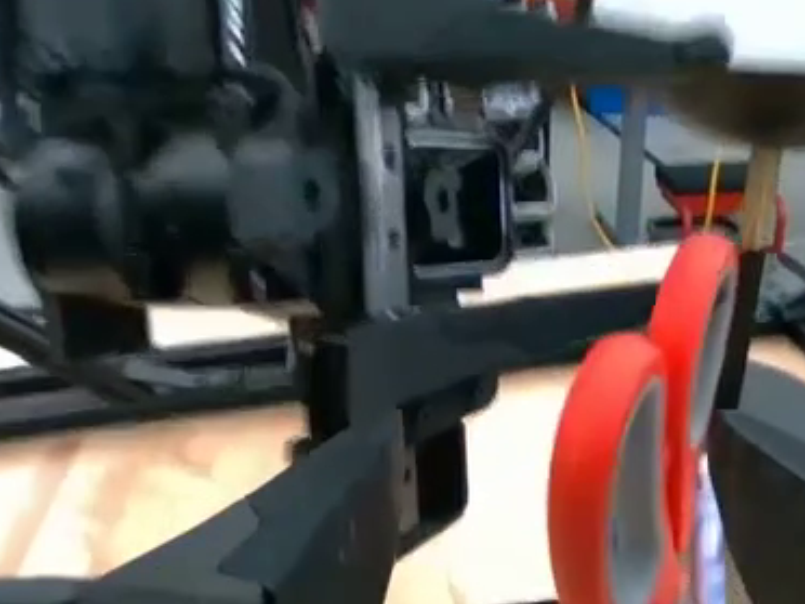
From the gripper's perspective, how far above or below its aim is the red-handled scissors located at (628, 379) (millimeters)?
up: 13
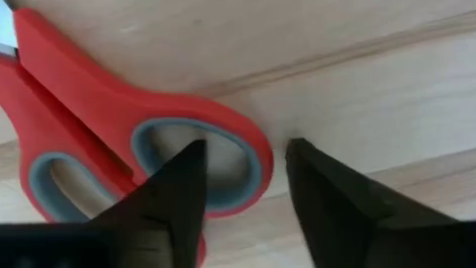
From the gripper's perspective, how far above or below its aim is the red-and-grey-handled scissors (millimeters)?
up: 17
